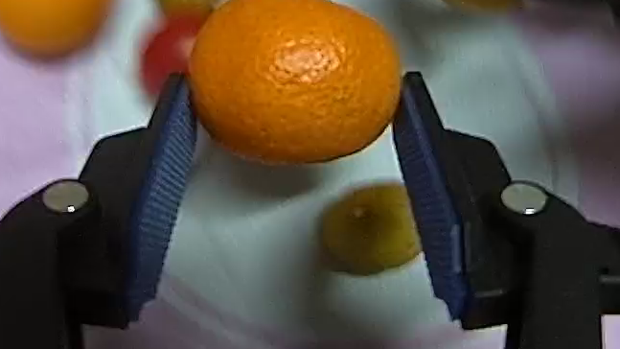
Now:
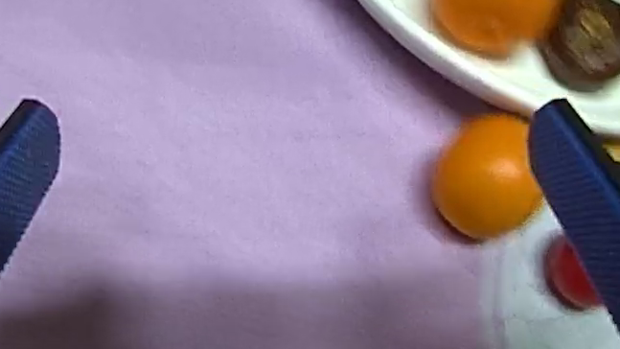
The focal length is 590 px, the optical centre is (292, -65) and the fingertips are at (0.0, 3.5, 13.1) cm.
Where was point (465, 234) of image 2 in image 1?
[30, 50]
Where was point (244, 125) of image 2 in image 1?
out of view
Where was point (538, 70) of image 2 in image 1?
out of view
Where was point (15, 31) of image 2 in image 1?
out of view
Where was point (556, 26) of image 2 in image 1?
out of view
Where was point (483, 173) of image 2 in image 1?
out of view
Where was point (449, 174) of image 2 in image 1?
out of view
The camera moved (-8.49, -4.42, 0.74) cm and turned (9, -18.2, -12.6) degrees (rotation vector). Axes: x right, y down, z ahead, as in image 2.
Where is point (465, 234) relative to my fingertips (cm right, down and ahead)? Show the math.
Match in image 1: (30, 50)
Lens distortion: too large to triangulate
Estimated depth ≈ 15.6 cm
Right of the camera ≈ 5.2 cm
Down from the camera ≈ 9.0 cm
From the fingertips = (right, down, depth) - fingertips = (5.2, 9.0, 15.6) - (0.0, 3.5, 13.1) = (5.2, 5.5, 2.5) cm
Would closing now pinch that exact spot? no
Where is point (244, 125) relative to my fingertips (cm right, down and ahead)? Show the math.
Match in image 1: out of view, so can't triangulate
Estimated depth ≈ 18.1 cm
Right of the camera ≈ -1.5 cm
Down from the camera ≈ 6.1 cm
From the fingertips = (right, down, depth) - fingertips = (-1.5, 6.1, 18.1) - (0.0, 3.5, 13.1) = (-1.5, 2.6, 5.0) cm
Would closing now pinch that exact spot? no
